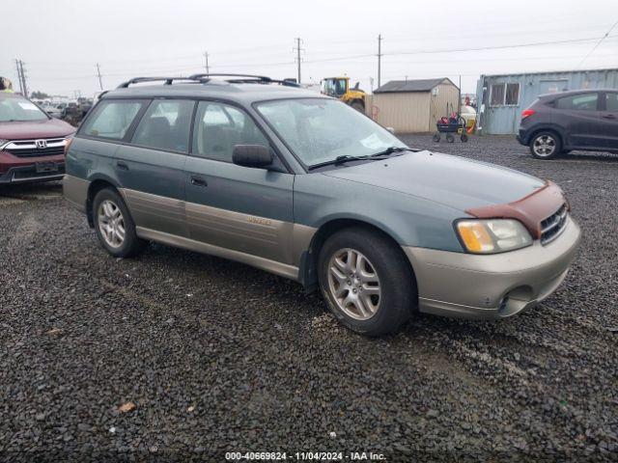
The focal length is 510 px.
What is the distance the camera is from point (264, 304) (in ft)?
13.0

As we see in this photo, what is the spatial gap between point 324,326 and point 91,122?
11.4 feet

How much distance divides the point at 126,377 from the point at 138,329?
0.65 m

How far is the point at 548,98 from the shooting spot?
11.8 m

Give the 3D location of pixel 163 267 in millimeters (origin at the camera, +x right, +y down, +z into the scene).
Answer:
(-1396, 348, 4855)

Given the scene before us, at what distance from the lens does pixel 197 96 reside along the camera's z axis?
429cm

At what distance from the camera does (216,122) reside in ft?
13.6

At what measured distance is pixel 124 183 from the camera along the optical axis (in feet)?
15.5

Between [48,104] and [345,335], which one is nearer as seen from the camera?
[345,335]

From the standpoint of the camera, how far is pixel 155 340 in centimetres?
342

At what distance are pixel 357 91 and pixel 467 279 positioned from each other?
27.0m

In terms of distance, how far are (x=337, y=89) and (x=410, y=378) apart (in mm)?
27486

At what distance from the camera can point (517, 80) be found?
20.8m

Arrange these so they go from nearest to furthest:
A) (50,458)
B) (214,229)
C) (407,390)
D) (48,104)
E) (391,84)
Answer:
(50,458) < (407,390) < (214,229) < (391,84) < (48,104)

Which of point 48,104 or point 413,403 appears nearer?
point 413,403

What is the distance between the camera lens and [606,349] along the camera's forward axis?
315cm

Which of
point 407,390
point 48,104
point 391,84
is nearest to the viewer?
point 407,390

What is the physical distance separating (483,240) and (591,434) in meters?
1.11

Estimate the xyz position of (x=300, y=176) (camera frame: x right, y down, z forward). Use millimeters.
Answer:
(-58, -389, 3543)

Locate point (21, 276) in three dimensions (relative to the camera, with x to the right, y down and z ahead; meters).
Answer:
(-2.68, 0.42, 4.71)

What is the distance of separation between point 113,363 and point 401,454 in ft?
6.05

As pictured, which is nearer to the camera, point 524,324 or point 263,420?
point 263,420

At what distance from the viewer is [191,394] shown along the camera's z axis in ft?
9.25
